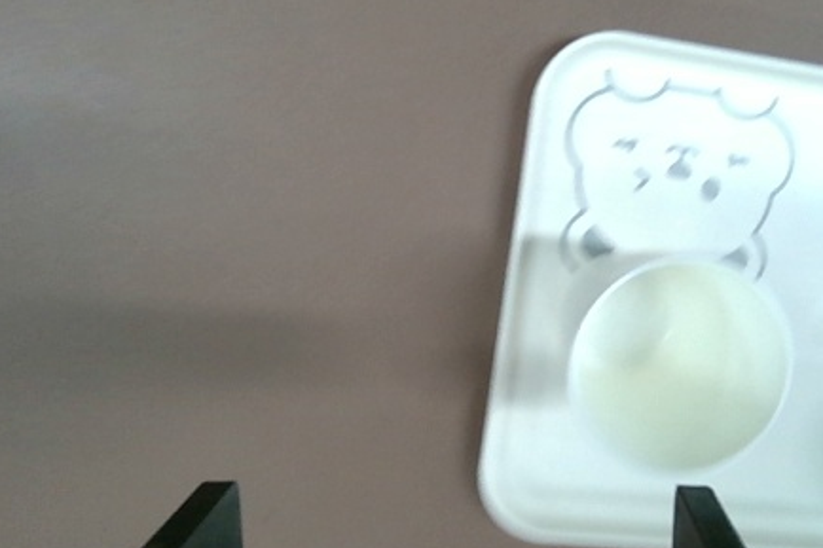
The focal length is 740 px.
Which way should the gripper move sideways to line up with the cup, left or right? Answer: right
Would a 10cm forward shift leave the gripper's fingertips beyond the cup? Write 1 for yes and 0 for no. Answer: 0
